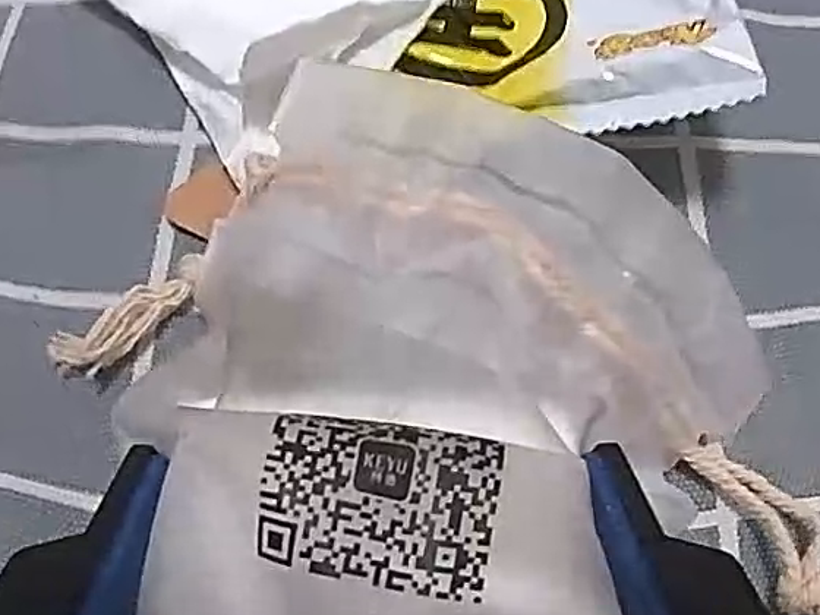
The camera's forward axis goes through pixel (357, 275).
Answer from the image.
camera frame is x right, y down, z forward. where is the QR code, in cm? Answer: (0.1, 2.9, 9.8)
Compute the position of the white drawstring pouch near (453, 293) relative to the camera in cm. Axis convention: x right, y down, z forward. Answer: (0.9, 0.6, 12.0)
